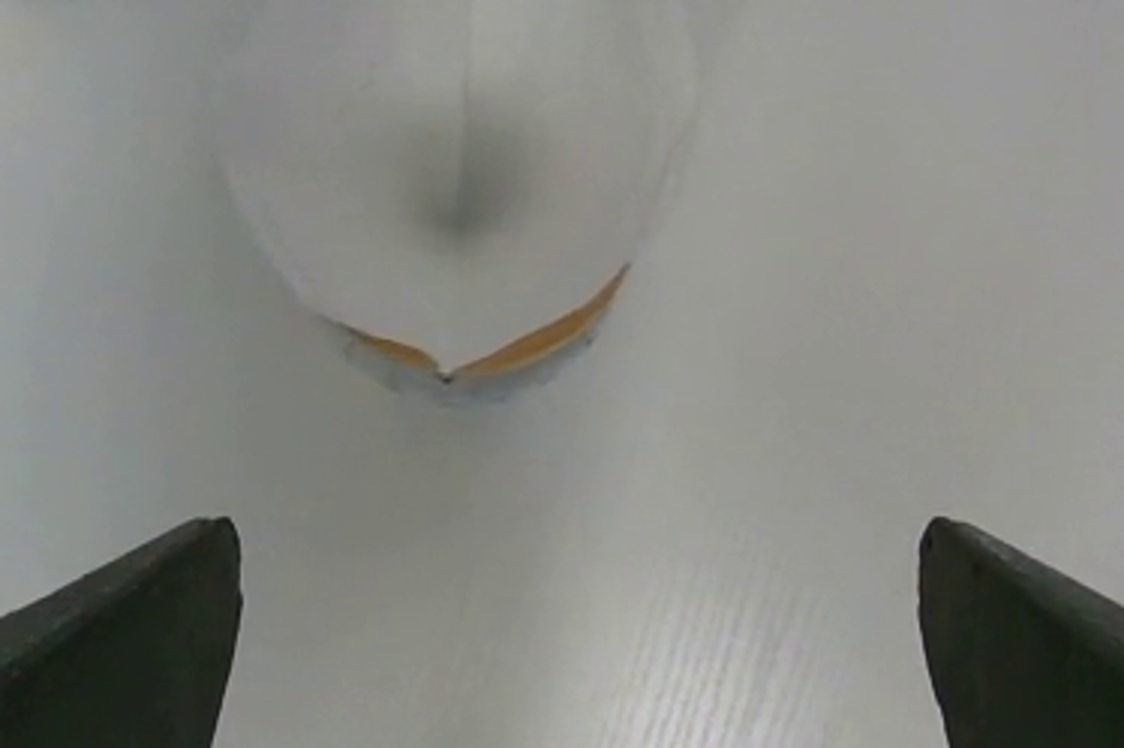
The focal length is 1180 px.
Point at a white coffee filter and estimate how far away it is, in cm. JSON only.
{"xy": [461, 91], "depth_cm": 28.7}
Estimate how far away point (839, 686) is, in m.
0.41
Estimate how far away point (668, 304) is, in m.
0.42
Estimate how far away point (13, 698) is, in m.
0.09
